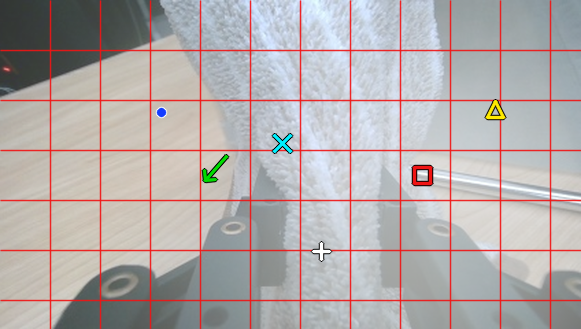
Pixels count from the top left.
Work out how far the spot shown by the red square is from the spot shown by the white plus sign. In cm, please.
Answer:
13.5 centimetres
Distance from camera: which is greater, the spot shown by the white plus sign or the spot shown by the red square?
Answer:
The spot shown by the red square
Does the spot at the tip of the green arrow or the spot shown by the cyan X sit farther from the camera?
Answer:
The spot at the tip of the green arrow
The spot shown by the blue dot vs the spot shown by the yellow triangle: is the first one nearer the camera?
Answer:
No
